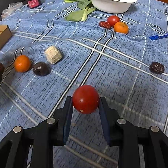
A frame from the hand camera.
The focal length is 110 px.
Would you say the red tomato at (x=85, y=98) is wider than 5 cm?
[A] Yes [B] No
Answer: B
